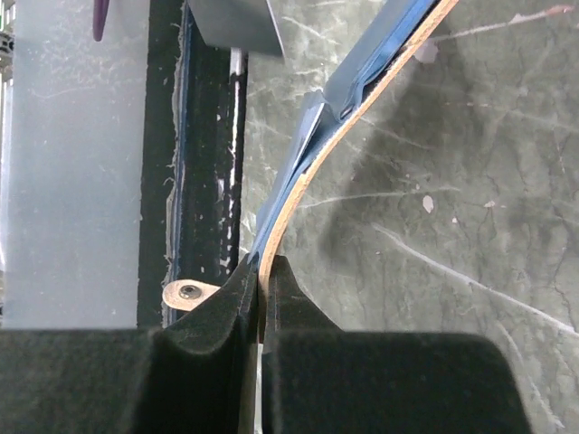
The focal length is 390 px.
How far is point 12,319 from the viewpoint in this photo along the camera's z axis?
22.25 inches

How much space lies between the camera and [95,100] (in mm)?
418

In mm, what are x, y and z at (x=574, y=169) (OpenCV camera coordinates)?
(119, -20, 165)

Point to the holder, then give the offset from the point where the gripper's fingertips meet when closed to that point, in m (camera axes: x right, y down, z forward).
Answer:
(343, 99), offset (0.024, -0.050, -0.042)

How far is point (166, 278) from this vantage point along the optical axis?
1.073 ft

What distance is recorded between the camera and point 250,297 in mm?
99

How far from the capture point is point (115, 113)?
391mm

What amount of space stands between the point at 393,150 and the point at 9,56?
661mm

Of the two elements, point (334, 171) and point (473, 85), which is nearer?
point (473, 85)

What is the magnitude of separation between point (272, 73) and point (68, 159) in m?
0.318

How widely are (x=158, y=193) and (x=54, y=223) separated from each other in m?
0.229

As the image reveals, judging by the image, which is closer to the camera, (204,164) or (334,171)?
(334,171)

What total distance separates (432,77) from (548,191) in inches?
3.07

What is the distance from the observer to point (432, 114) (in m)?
0.201

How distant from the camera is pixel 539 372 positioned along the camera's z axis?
17.1 cm

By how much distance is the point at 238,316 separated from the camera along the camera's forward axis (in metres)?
0.086

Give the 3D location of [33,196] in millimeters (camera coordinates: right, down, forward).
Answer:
(-352, -28, 526)

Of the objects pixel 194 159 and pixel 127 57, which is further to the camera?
pixel 127 57
